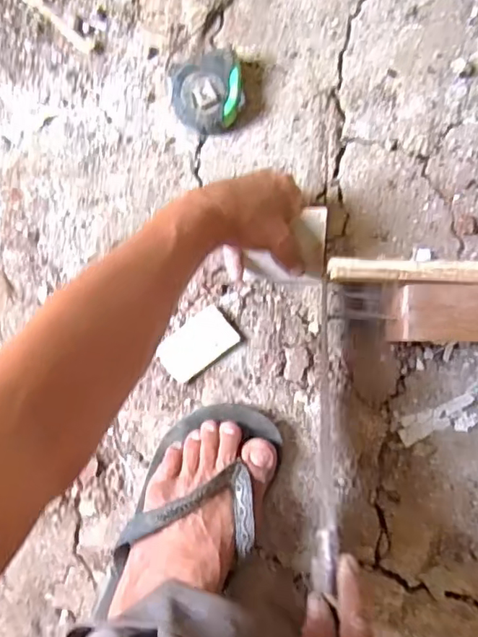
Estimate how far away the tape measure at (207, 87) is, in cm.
55.3
